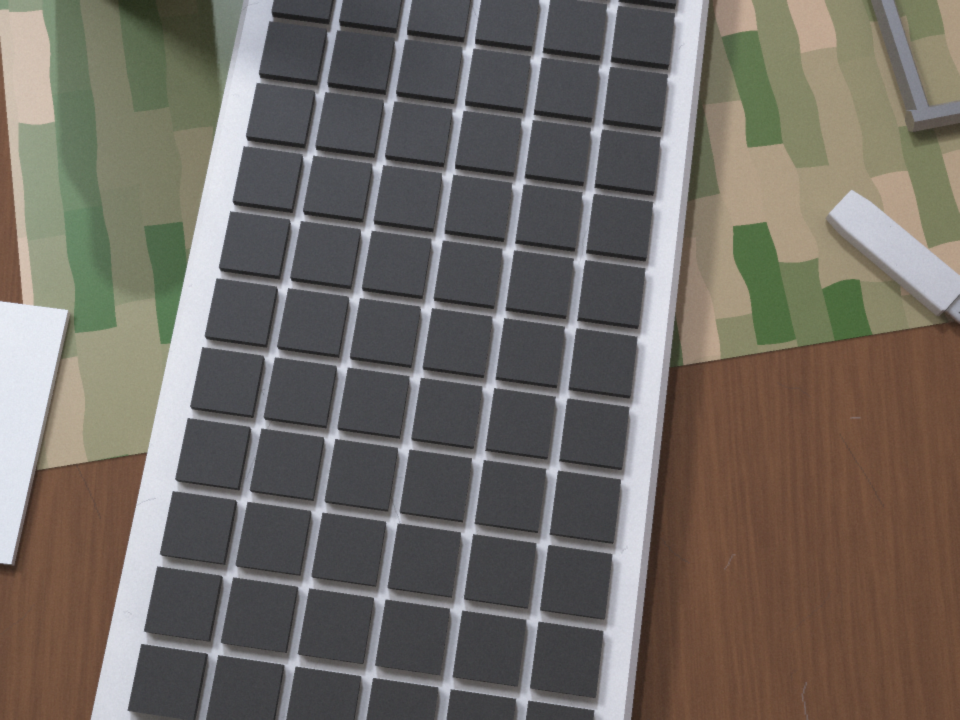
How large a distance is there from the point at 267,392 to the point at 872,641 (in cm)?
16.8

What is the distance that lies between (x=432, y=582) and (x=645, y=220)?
0.364 feet

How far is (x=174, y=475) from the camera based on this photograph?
354 mm

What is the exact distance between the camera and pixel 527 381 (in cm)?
35.9

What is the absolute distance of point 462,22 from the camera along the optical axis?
1.270 feet

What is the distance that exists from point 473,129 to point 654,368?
0.081m

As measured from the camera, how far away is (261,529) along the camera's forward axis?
0.348 meters

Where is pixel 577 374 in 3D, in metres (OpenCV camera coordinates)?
(0.025, 0.004, 0.360)

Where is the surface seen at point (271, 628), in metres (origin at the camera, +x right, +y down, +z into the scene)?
(-0.051, 0.065, 0.341)

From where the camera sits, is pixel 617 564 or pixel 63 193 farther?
pixel 63 193

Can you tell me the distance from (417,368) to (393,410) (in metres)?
0.014

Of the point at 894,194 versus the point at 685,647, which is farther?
the point at 894,194

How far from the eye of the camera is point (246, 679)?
0.338 meters

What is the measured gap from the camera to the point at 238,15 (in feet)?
1.332

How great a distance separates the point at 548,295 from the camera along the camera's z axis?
1.199 feet

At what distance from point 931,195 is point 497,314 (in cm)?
13.0

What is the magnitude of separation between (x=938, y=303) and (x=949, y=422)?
0.032 m

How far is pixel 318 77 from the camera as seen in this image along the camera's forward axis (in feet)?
1.261

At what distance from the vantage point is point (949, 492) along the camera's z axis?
0.370 m

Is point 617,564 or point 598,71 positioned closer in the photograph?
point 617,564

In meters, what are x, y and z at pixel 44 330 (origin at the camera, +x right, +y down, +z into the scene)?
(-0.117, -0.008, 0.376)
